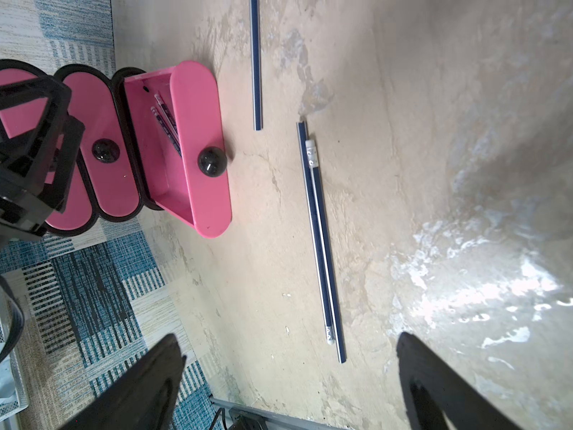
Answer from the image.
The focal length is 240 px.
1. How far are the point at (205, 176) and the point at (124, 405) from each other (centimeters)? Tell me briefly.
Straight line: 23.1 cm.
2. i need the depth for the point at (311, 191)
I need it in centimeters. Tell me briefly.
Looks like 19.5 cm.
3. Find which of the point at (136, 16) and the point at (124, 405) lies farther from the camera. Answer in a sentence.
It would be the point at (136, 16).
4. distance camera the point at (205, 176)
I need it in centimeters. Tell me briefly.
Approximately 27.3 cm.
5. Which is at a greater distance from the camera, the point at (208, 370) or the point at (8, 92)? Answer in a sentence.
The point at (208, 370) is further.
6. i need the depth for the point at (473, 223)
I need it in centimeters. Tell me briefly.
12.4 cm from the camera.
